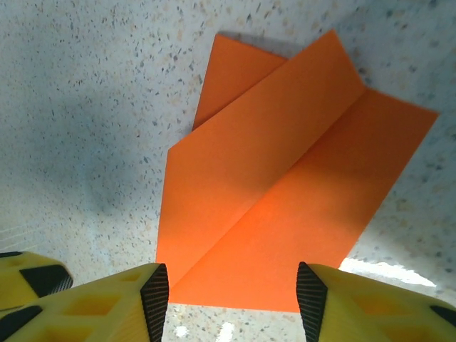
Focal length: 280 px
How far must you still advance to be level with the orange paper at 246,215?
That'd be 4.7 centimetres.
